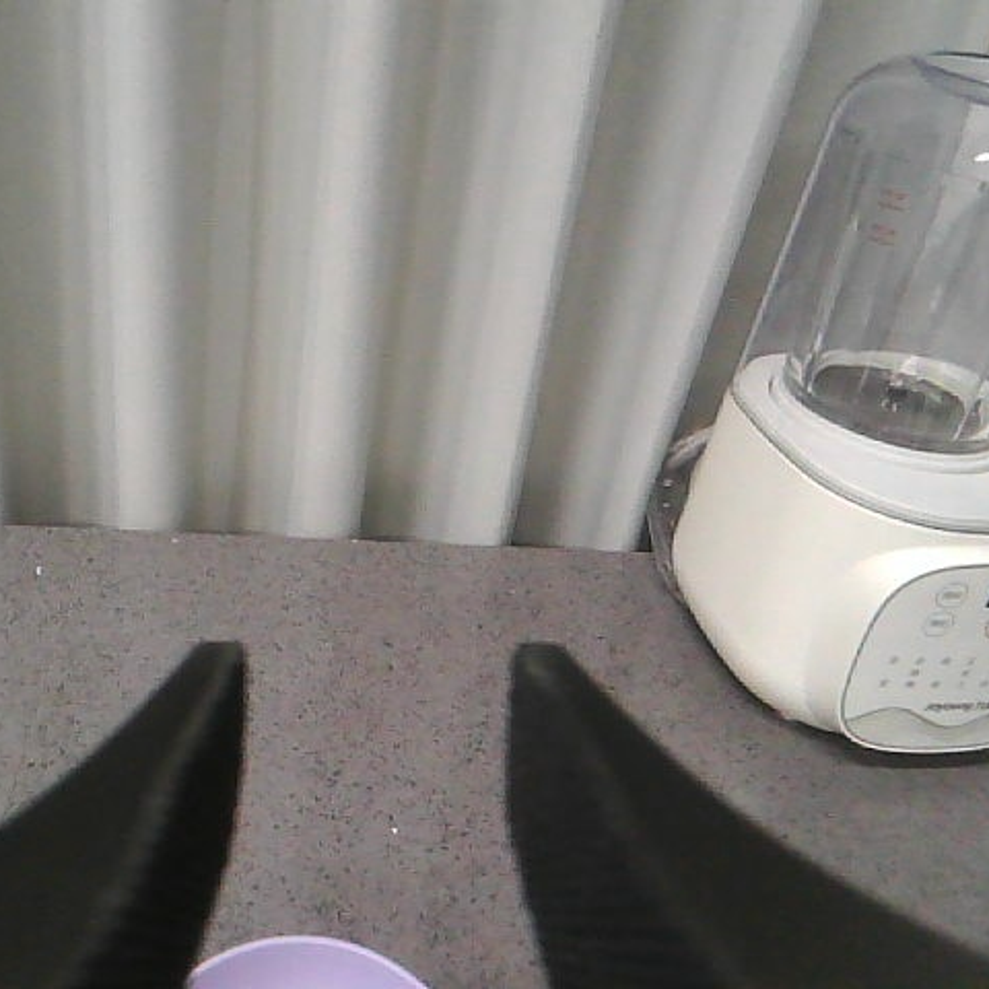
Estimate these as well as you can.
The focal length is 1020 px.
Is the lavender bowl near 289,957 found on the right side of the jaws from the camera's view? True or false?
False.
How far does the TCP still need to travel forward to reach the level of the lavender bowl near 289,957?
About 20.9 centimetres.
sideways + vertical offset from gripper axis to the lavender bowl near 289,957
3.4 centimetres left; 25.7 centimetres down.
